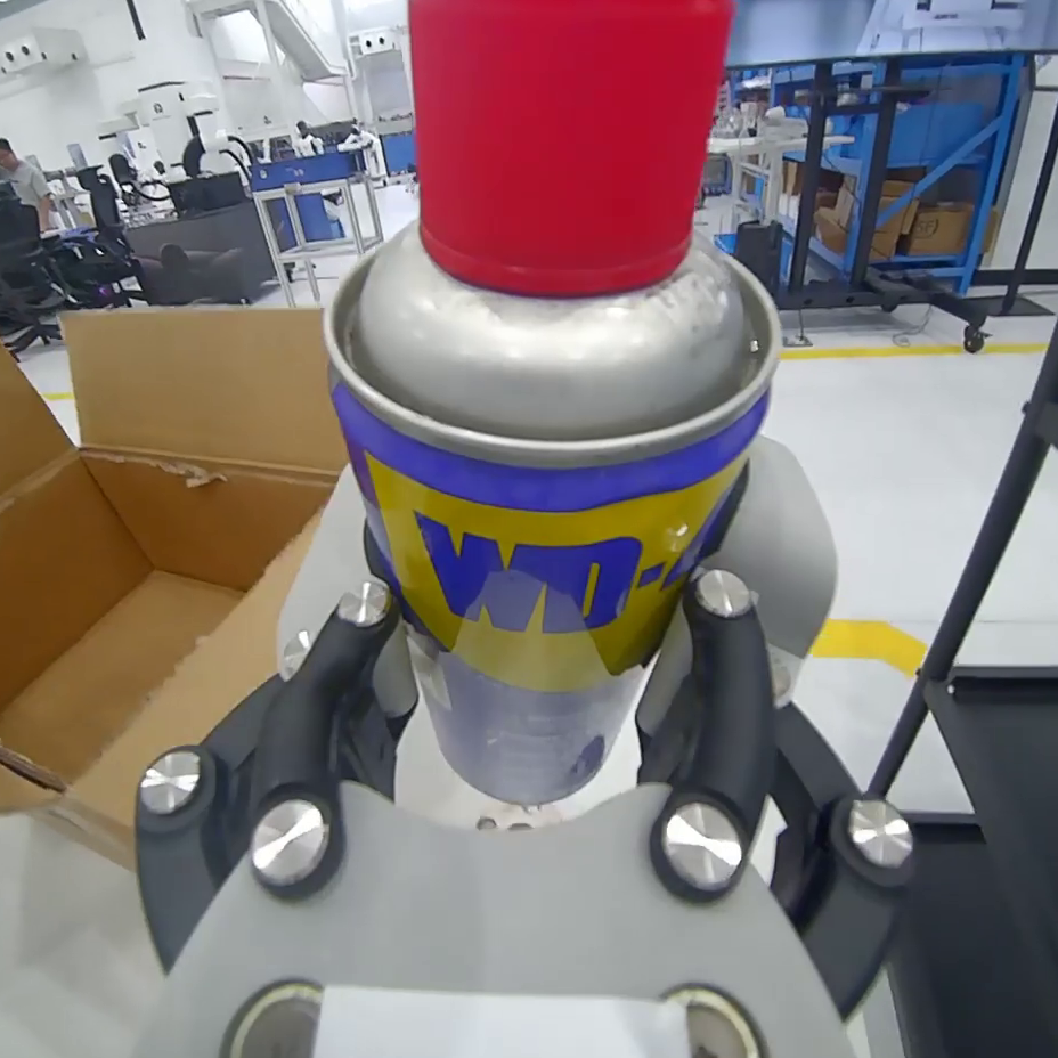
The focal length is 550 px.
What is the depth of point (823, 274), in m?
2.477
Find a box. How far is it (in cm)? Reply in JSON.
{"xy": [35, 593], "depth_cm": 47.4}
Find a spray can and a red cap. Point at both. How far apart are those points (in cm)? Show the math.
Spray can: at (542, 438), depth ≈ 6.3 cm
Red cap: at (561, 116), depth ≈ 5.1 cm
Gap in the image plane ≈ 3.0 cm
Depth gap = 6.3 - 5.1 = 1.2 cm
Total distance = √(gap in the image plane² + depth gap²) = √(3.0² + 1.2²) = 3.2 cm
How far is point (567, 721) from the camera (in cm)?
10.6
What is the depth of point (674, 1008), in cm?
4.5
